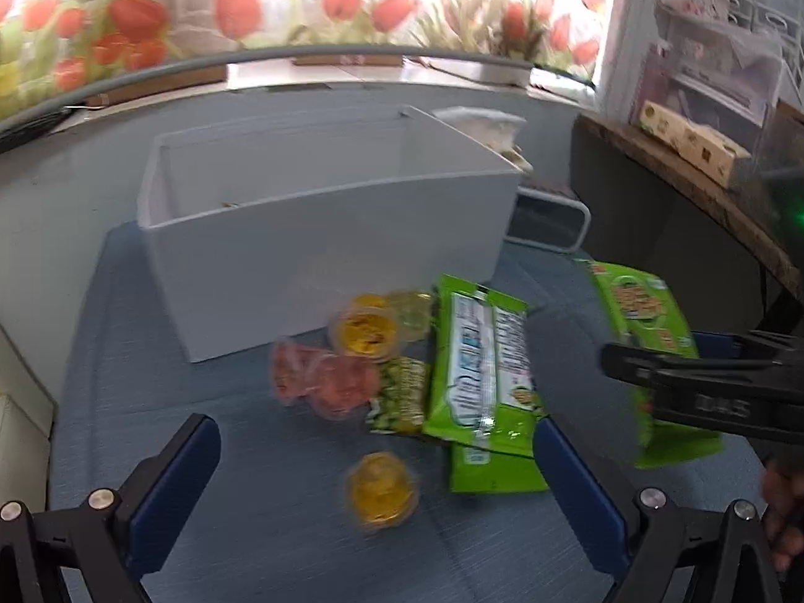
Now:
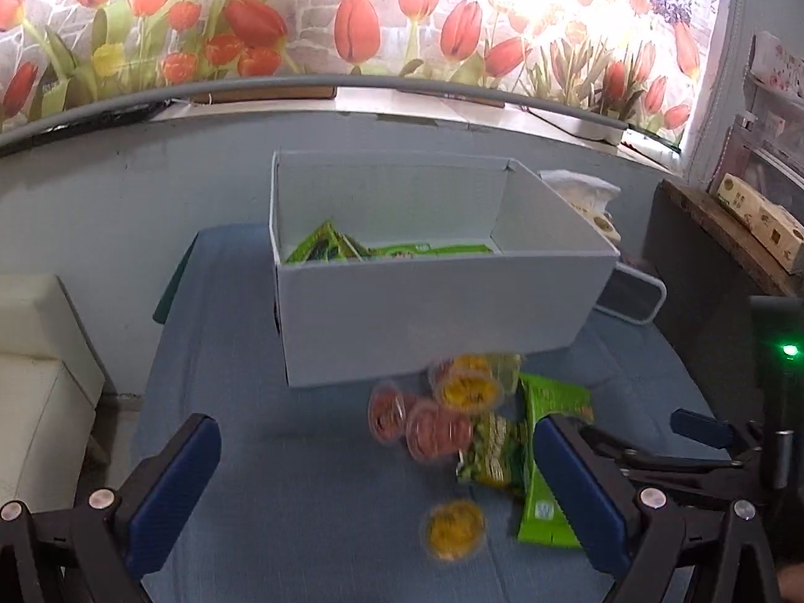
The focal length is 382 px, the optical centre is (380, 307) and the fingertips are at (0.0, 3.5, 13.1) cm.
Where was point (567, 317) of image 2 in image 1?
[477, 246]
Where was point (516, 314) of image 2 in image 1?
[416, 248]
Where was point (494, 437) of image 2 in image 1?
[409, 381]
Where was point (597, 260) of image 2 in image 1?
[497, 178]
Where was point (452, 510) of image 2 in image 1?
[372, 467]
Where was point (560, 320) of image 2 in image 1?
[469, 249]
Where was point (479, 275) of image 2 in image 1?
[369, 204]
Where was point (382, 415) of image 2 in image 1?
[284, 374]
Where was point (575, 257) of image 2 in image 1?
[472, 176]
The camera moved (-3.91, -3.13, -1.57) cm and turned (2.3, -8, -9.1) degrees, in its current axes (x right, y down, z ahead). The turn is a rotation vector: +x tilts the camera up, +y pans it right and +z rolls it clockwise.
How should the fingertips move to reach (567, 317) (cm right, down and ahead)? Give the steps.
Match in image 1: (477, 246)
Lens distortion: too large to triangulate
Depth by eye ≈ 32.6 cm
Right of the camera ≈ 17.5 cm
Down from the camera ≈ 1.0 cm
Offset = (right, down, depth) − fingertips = (17.5, 1.0, 32.6) − (0.0, 3.5, 13.1) = (17.5, -2.5, 19.5) cm
Would the fingertips close on that exact spot? no
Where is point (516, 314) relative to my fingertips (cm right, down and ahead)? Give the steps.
Match in image 1: (416, 248)
Lens distortion: small
Without the rotation = (416, 248) rotated by (-2.3, 8, 9.1) degrees = (478, 273)
Parallax in y = 273 − 314 = -41 px
Pixels from centre = 273 − 307 = -34 px
Depth = (focal length × move down − pixels from centre × move ahead) / parallax = (382 × (-3.13) − (-34) × (-1.57)) / (-41) = (-1195.66 − 53.38) / (-41) = -1249.04 / (-41) = 30.5 cm
Right of the camera ≈ 11.4 cm
Down from the camera ≈ 0.7 cm
Offset = (right, down, depth) − fingertips = (11.4, 0.7, 30.5) − (0.0, 3.5, 13.1) = (11.4, -2.8, 17.4) cm
Would the fingertips close on that exact spot? no
